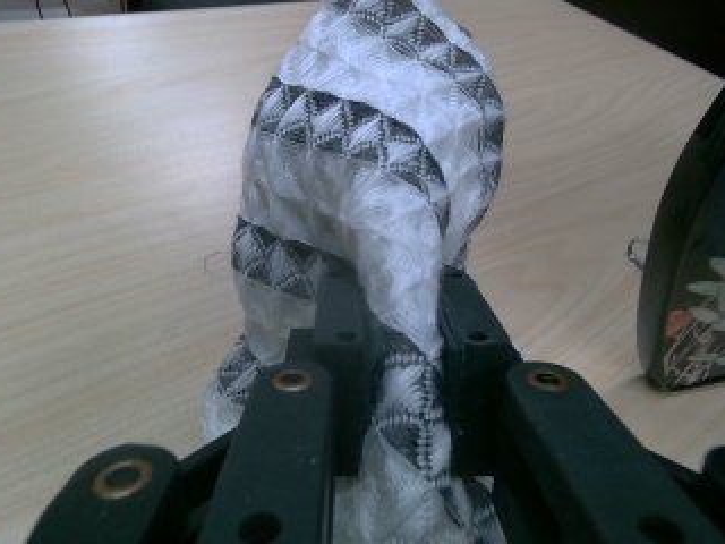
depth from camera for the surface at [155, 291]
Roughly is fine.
20 centimetres
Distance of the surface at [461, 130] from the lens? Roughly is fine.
10 centimetres
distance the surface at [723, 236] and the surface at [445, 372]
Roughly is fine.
13 centimetres
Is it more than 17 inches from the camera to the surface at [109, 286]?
no
